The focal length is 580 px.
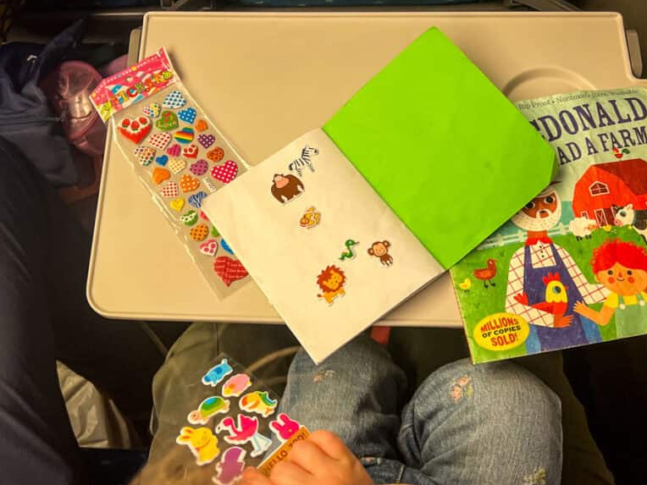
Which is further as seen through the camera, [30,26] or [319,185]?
[30,26]

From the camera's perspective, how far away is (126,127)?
0.62 metres

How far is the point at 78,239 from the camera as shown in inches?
35.0

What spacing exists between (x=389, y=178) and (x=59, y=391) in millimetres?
457

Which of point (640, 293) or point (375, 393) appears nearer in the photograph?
point (640, 293)

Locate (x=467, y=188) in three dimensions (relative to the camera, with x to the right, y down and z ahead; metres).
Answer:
(0.14, -0.05, 0.58)

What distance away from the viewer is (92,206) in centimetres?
102

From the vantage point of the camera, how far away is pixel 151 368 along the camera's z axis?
95 cm

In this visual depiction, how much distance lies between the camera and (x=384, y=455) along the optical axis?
662mm

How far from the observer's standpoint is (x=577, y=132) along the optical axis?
61cm

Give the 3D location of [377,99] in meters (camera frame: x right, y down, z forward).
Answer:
(0.06, -0.15, 0.61)

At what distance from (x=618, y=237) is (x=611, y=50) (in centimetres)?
23

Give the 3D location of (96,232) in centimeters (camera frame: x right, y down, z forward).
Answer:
(-24, -1, 59)

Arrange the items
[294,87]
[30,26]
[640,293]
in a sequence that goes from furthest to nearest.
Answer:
[30,26] → [294,87] → [640,293]

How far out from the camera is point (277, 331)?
792 millimetres

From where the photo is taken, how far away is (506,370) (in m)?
0.66

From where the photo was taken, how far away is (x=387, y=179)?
0.59m

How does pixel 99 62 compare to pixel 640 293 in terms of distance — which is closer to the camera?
pixel 640 293

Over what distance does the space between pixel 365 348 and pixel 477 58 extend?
0.36m

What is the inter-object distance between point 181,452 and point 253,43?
45cm

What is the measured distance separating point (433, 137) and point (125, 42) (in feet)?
2.27

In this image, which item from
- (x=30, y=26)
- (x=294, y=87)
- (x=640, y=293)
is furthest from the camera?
(x=30, y=26)

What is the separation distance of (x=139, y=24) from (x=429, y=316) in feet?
2.50
